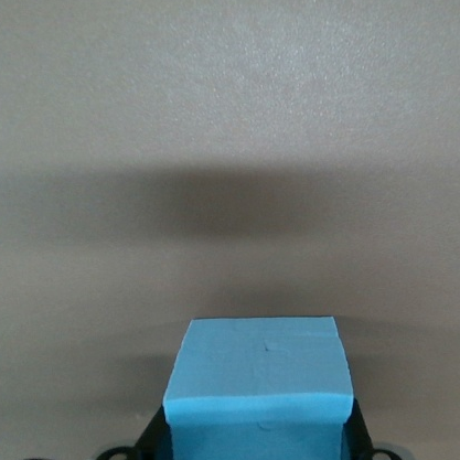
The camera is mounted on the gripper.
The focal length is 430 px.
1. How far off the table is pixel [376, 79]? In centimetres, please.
0.0 centimeters
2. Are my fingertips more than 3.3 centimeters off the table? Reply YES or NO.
NO
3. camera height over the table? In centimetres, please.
16.3 centimeters
